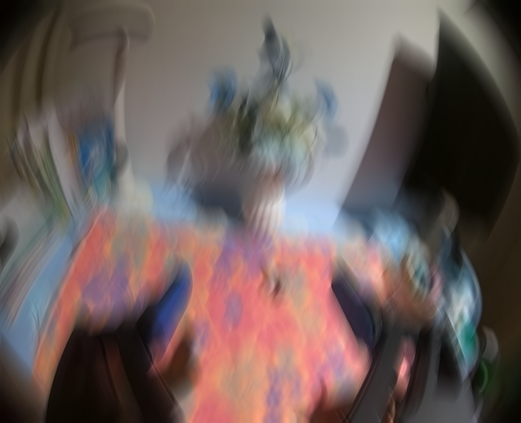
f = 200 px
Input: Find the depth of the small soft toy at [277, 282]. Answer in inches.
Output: 13.1 in
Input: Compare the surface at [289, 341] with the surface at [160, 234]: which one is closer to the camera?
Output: the surface at [289, 341]
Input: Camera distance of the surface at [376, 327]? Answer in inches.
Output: 2.4 in
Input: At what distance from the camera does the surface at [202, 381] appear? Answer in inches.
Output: 7.5 in
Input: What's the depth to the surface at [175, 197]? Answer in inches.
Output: 20.4 in
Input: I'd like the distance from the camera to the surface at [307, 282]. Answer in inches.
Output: 14.3 in
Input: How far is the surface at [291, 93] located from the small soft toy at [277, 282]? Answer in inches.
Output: 15.1 in
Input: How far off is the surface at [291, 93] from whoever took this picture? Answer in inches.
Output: 14.6 in
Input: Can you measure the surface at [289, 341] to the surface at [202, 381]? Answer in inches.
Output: 5.7 in
